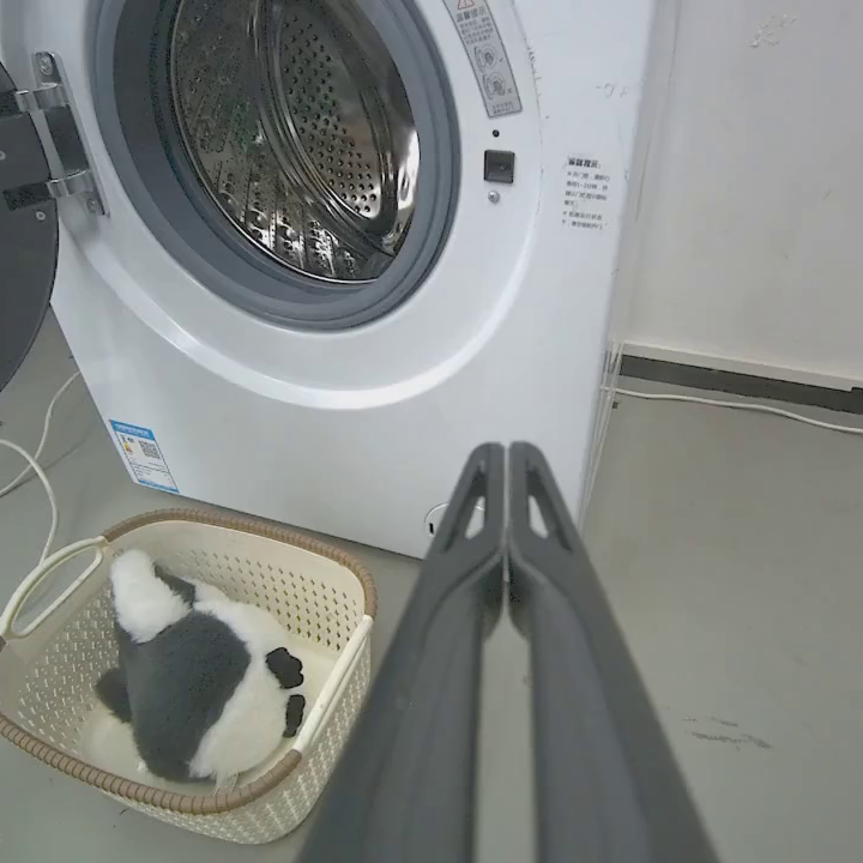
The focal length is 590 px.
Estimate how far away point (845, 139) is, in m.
0.793
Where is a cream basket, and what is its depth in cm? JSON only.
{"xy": [279, 571], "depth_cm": 60.4}
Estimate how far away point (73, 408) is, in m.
1.010
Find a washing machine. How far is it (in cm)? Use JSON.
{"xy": [306, 297], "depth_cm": 57.6}
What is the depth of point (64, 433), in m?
0.953
